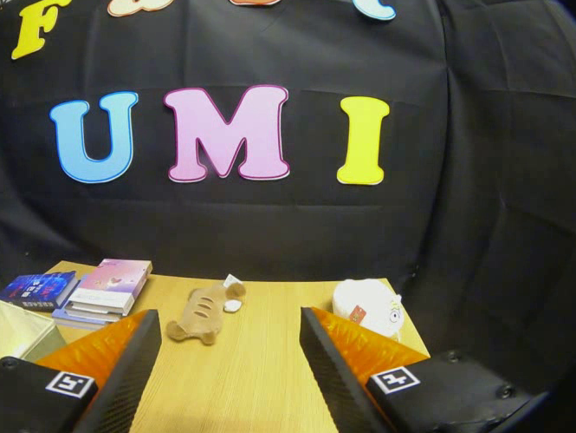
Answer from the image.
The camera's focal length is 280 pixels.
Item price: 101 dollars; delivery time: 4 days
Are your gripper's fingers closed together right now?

No, the two fingers are apart.

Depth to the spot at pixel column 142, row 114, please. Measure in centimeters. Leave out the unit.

71.1

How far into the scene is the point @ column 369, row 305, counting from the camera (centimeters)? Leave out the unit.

52.8

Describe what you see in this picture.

A gripper with two orange-and-black fingers reaches over a light wooden table holding a tan item, some boxes or books and a white rounded object, in front of a black cloth with colourful letters on it.

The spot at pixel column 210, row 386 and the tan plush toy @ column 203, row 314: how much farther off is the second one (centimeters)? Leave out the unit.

14.1

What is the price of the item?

The item price is 101 dollars.

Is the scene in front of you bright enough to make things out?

Yes, it is lit well enough to see the table and the things on it clearly.

